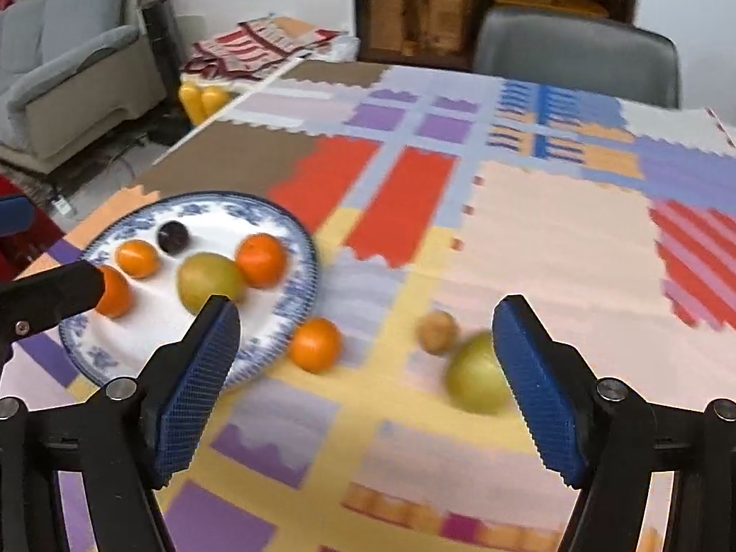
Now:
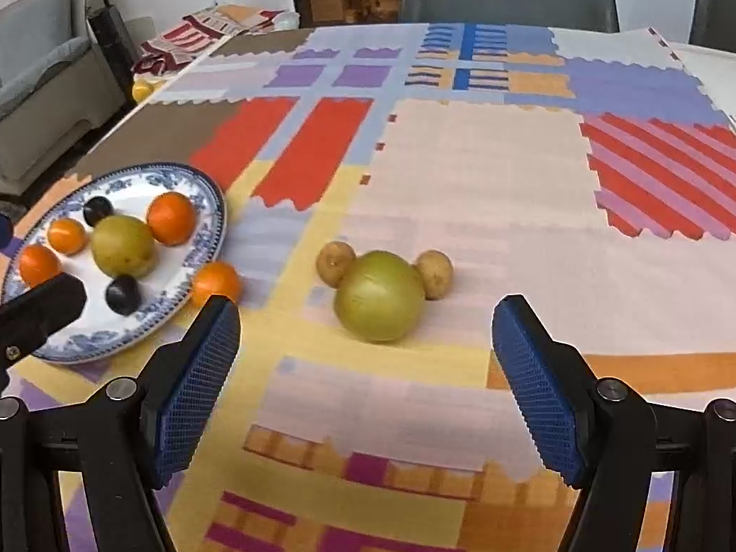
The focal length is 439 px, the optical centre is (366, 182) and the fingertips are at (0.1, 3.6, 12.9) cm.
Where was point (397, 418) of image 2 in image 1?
[489, 483]
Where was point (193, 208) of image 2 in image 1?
[284, 252]
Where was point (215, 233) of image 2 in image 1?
[309, 283]
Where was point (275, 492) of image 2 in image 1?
[372, 547]
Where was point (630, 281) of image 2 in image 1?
[688, 369]
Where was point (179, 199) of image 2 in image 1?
[272, 242]
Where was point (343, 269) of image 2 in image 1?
[446, 340]
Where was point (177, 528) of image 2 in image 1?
out of view
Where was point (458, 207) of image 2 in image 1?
[543, 284]
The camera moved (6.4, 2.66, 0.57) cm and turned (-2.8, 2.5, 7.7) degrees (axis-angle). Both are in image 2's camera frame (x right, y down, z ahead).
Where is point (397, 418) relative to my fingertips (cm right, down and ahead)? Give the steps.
Match in image 1: (489, 483)
Lens distortion: too large to triangulate
Depth by eye ≈ 19.6 cm
Right of the camera ≈ 1.5 cm
Down from the camera ≈ 11.8 cm
Offset = (right, down, depth) - fingertips = (1.5, 11.8, 19.6) - (0.1, 3.6, 12.9) = (1.4, 8.2, 6.7) cm
Between the fingers? no
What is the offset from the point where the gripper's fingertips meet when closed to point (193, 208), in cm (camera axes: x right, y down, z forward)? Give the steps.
Match in image 1: (284, 252)
Lens distortion: too large to triangulate
Depth by eye ≈ 31.2 cm
Right of the camera ≈ -13.1 cm
Down from the camera ≈ 1.9 cm
Offset = (right, down, depth) - fingertips = (-13.1, 1.9, 31.2) - (0.1, 3.6, 12.9) = (-13.2, -1.7, 18.3) cm
Between the fingers? no
